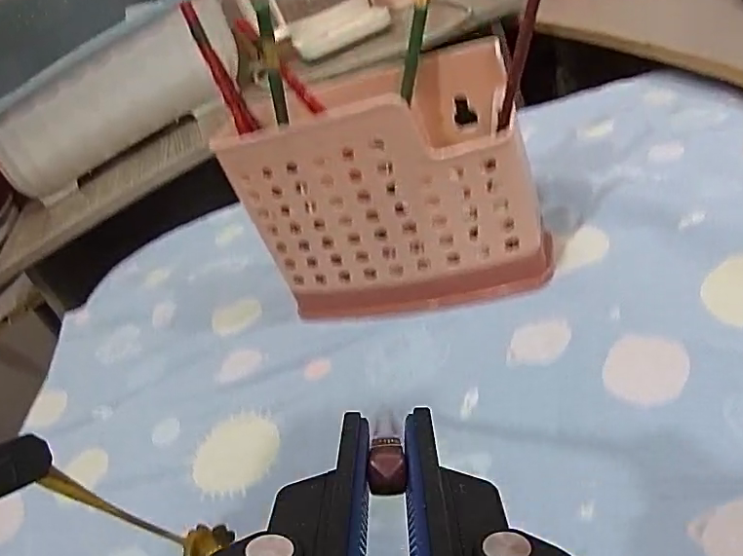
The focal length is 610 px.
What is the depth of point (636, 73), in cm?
63.8
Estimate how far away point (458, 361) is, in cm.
35.1
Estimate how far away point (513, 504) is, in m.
0.26
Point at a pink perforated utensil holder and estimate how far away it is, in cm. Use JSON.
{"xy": [382, 206], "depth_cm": 36.1}
